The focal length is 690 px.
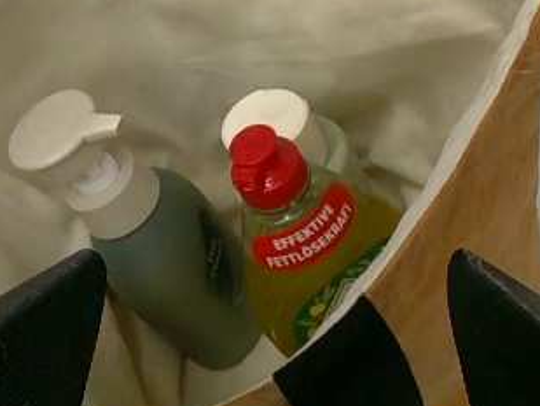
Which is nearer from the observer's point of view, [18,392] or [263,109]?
[18,392]

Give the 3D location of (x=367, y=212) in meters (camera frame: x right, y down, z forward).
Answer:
(0.042, 0.004, 0.293)

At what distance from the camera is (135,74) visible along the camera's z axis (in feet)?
1.328

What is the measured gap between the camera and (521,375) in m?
0.106

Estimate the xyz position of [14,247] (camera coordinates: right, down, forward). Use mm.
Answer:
(-125, 22, 336)

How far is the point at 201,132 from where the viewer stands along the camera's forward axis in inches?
18.10

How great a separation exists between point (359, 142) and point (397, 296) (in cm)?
22.9

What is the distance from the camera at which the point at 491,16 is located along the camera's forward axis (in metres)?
0.245

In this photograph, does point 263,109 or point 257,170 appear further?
point 263,109

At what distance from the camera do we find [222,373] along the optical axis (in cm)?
43.4

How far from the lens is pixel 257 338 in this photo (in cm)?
43.6

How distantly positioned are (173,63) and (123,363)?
177 mm

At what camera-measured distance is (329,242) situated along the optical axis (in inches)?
10.92

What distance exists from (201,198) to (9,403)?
0.294 meters

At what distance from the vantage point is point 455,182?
0.177 meters

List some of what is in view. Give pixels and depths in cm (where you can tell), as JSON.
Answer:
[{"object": "pale cap", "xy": [271, 119]}, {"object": "yellow bottle", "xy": [310, 242], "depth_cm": 27.5}, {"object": "grey-green bottle", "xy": [172, 259], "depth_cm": 36.5}]

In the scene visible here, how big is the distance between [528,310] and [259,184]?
0.158 metres

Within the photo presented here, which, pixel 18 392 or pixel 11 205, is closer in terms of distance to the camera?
pixel 18 392
